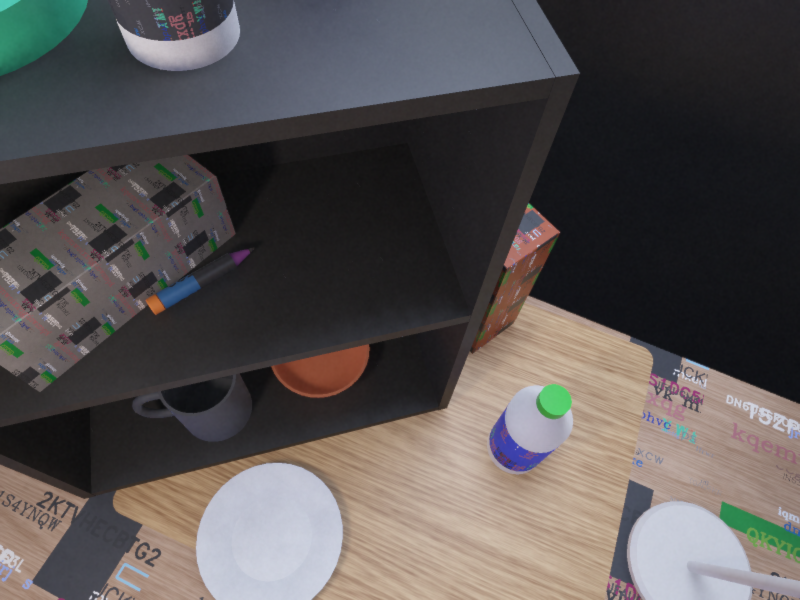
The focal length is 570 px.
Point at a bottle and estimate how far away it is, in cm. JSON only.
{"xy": [530, 428], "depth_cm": 55.1}
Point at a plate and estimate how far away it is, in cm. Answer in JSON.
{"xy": [269, 535], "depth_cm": 61.2}
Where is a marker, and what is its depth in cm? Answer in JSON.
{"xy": [196, 280], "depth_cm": 45.9}
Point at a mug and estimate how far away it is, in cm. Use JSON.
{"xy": [200, 400], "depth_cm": 66.7}
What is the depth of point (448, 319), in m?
0.470
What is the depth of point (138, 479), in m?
0.625
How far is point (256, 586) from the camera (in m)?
0.585
